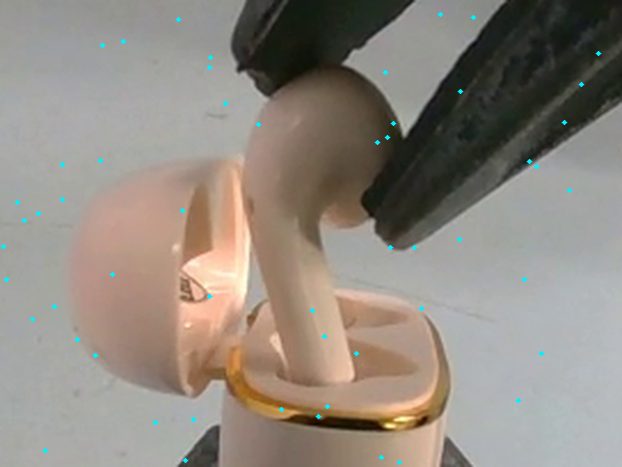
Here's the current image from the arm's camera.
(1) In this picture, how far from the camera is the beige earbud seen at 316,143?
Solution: It's roughly 9 centimetres from the lens.
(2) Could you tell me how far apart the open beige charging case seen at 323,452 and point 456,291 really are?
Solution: Approximately 34 centimetres.
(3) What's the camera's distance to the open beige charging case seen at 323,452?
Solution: About 9 centimetres.
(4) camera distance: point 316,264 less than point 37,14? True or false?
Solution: True
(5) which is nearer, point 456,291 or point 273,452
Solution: Going with point 273,452.
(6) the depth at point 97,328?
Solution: It's roughly 10 centimetres from the lens.
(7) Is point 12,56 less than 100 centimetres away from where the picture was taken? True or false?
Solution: True
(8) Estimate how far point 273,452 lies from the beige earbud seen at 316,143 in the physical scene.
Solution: Straight line: 3 centimetres.
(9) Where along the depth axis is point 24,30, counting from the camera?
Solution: Approximately 45 centimetres.
